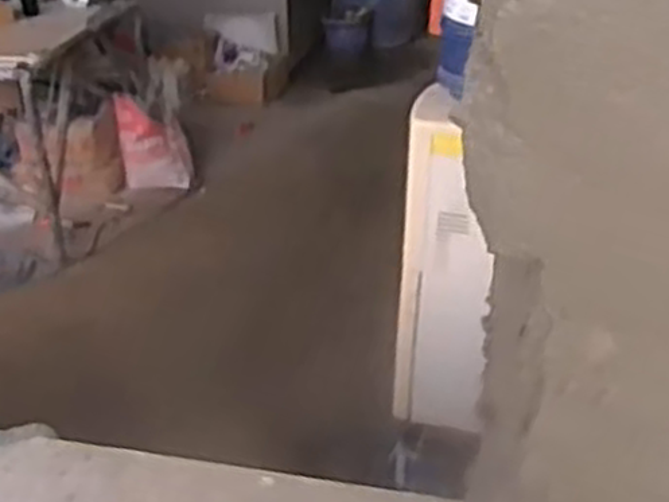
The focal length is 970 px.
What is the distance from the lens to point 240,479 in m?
1.120

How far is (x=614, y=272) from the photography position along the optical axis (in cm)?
27.7

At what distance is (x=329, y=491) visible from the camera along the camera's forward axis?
1.095 metres

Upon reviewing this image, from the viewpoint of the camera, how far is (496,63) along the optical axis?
0.264m

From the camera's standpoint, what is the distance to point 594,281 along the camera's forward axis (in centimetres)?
28.1

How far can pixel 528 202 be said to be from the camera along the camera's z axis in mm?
278

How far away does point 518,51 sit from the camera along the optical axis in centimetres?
26.0

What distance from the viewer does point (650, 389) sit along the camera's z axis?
0.287m

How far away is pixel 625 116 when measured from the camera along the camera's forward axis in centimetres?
26.1
